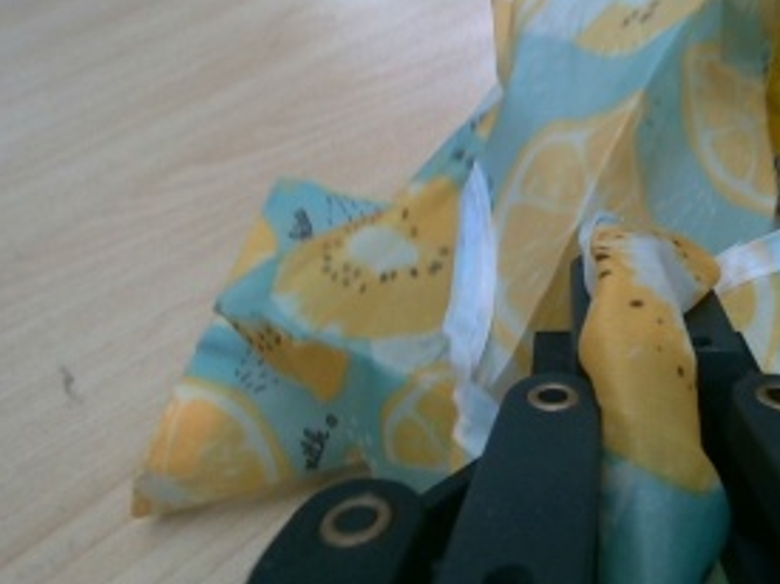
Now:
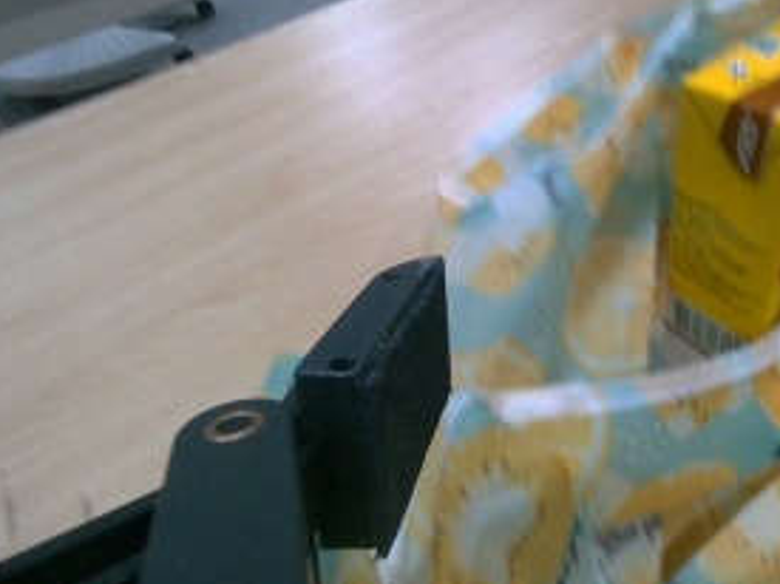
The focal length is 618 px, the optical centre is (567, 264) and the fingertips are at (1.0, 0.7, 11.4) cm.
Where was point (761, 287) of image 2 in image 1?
out of view
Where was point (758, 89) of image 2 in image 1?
out of view
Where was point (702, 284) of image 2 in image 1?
out of view
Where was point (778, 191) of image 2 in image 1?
out of view
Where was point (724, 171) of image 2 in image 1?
out of view
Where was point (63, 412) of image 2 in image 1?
[39, 275]
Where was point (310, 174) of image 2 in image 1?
[317, 24]
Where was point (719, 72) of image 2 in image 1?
out of view
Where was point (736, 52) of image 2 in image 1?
out of view
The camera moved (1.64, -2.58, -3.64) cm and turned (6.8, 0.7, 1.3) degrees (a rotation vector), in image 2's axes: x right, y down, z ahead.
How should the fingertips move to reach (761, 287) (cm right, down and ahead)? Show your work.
Match in image 1: out of view, so can't triangulate
Depth by eye ≈ 18.4 cm
Right of the camera = (x − centre x) × depth ÷ focal length = (761 − 567) × 18.4 ÷ 618 = 5.8 cm
Down from the camera = (y − centre y) × depth ÷ focal length = (287 − 264) × 18.4 ÷ 618 = 0.7 cm
From the fingertips = (right, down, depth) − fingertips = (5.8, 0.7, 18.4) − (1.0, 0.7, 11.4) = (4.8, 0.0, 7.0) cm
Is that point where the fingertips would close? no
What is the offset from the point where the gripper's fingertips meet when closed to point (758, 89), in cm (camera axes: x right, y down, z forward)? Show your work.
Match in image 1: out of view, so can't triangulate
Depth by eye ≈ 15.7 cm
Right of the camera = (x − centre x) × depth ÷ focal length = (758 − 567) × 15.7 ÷ 618 = 4.9 cm
Down from the camera = (y − centre y) × depth ÷ focal length = (89 − 264) × 15.7 ÷ 618 = -4.4 cm
From the fingertips = (right, down, depth) − fingertips = (4.9, -4.4, 15.7) − (1.0, 0.7, 11.4) = (3.9, -5.1, 4.3) cm
Is that point where the fingertips would close? no
